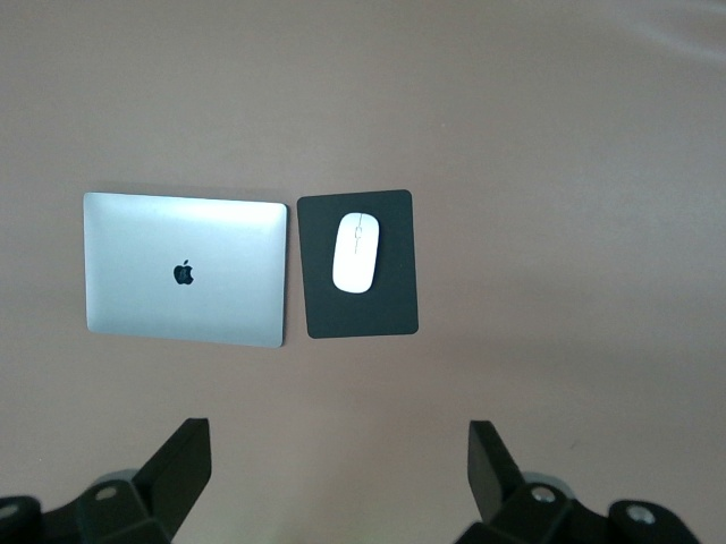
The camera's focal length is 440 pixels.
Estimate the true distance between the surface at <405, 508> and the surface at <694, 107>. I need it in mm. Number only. 704
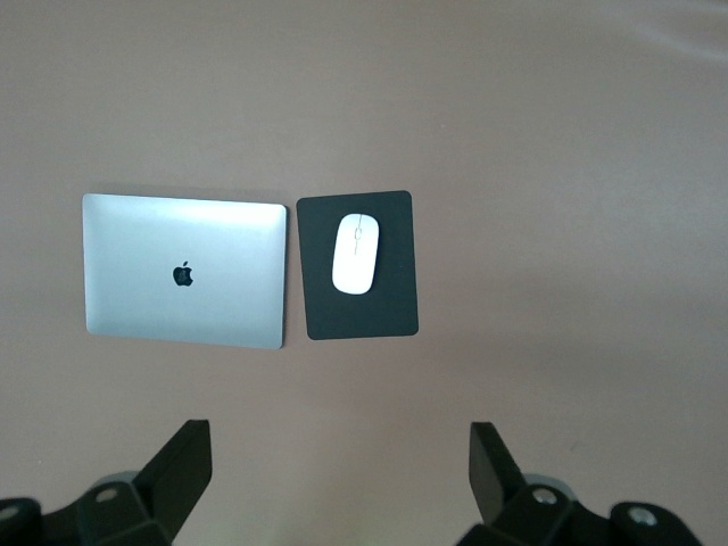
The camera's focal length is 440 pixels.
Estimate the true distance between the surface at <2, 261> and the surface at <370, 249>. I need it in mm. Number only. 561
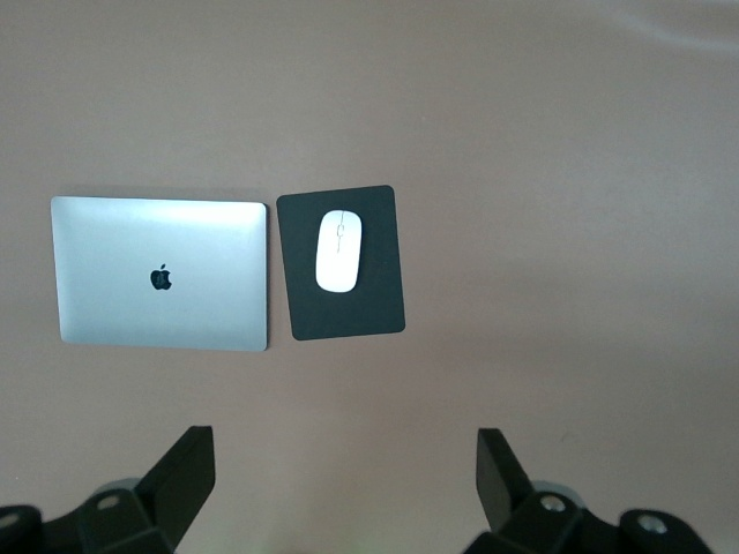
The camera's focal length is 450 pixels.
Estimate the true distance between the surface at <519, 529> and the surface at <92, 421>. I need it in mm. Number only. 750
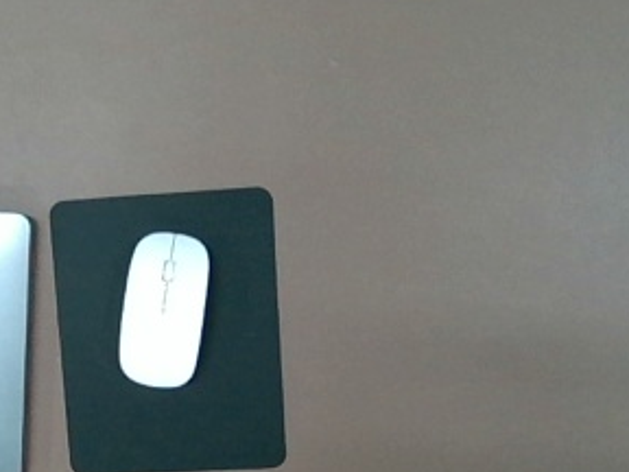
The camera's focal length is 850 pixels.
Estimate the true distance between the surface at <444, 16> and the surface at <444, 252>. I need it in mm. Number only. 165
